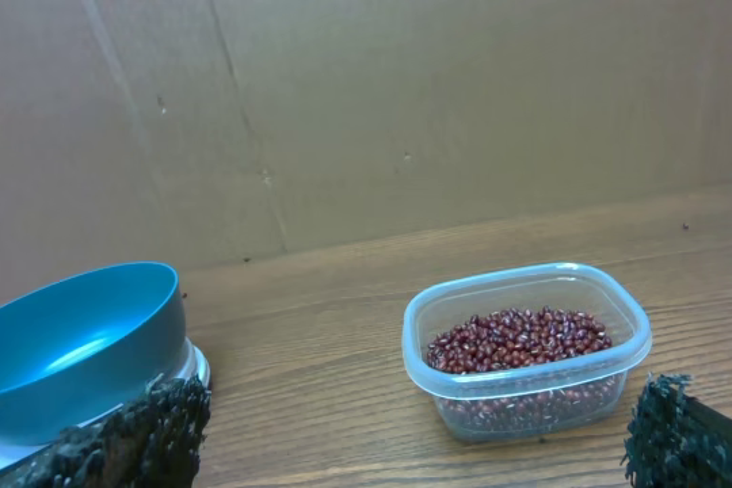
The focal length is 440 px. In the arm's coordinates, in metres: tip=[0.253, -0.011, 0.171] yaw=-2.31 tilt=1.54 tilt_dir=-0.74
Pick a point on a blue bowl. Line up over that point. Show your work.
Blue bowl: pixel (90, 334)
Spot straight below the gripper: below the picture
Error right in the picture ≈ -0.328 m
Error up in the picture ≈ 0.248 m
Picture right, in the arm's axes = (cos(yaw), sin(yaw)) = (cos(-2.31), sin(-2.31)) = (-0.674, -0.739)
Picture up, in the arm's axes = (-sin(yaw), cos(yaw)) = (0.739, -0.674)
Move = error right × picture right + error up × picture up = -0.328 × (-0.674, -0.739) + 0.248 × (0.739, -0.674) = (0.404, 0.075) m
New position = tip + move = (0.253, -0.011) + (0.404, 0.075) = (0.657, 0.064) m
Length of the move = √(0.404² + 0.075²) = 0.411 m
Lined up to begin with (within 0.02 m)? 0.411 ≥ 0.02, so no
